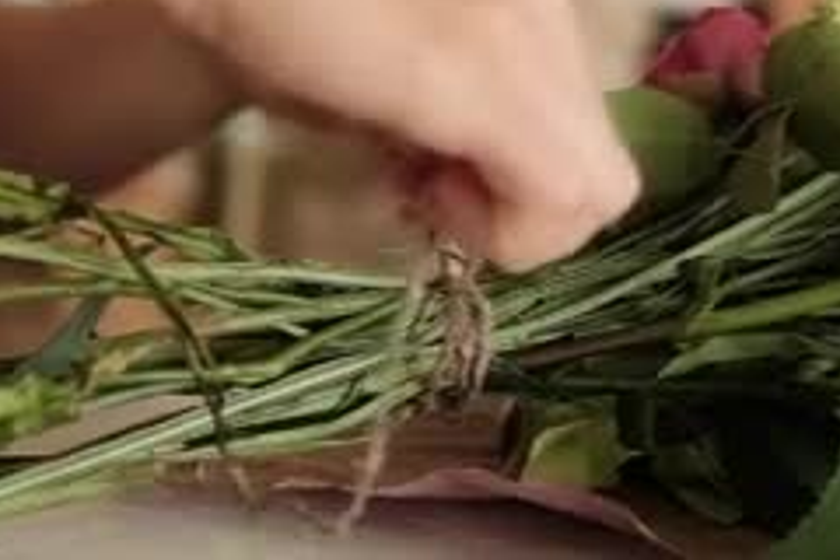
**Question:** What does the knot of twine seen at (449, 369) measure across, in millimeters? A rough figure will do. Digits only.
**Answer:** 22

